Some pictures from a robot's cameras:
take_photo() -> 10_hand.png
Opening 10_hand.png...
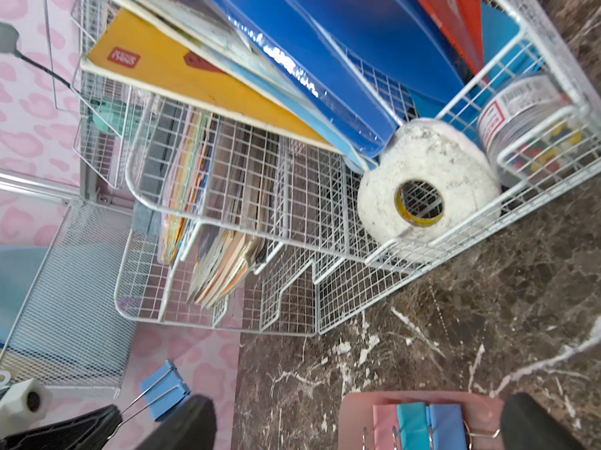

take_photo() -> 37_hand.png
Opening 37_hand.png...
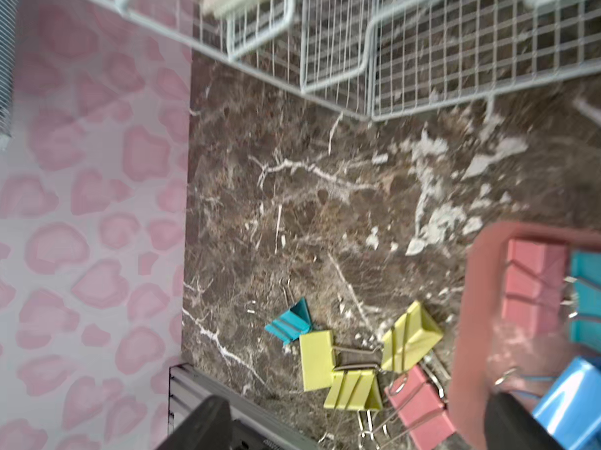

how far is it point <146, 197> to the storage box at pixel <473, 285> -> 565 mm
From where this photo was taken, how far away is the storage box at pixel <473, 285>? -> 227 mm
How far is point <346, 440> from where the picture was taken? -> 323 mm
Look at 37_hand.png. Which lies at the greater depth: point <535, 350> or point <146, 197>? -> point <146, 197>
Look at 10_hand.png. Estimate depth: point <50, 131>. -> 760 mm
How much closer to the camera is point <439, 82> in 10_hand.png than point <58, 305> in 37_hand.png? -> 289 mm
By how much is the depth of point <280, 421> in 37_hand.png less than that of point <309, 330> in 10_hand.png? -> 112 mm
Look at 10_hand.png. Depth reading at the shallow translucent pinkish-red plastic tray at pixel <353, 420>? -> 319 mm
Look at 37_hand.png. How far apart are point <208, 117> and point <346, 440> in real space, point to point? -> 478 mm
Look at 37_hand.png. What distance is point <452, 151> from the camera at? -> 249 mm
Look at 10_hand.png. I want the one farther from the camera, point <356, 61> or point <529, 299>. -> point <356, 61>
